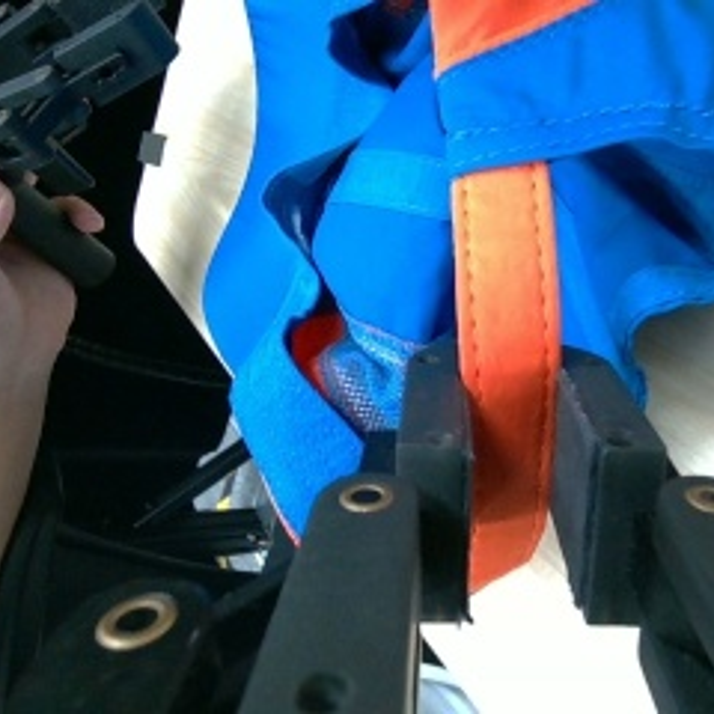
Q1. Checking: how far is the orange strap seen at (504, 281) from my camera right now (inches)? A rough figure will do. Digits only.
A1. 4

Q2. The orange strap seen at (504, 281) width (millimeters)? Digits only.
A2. 14

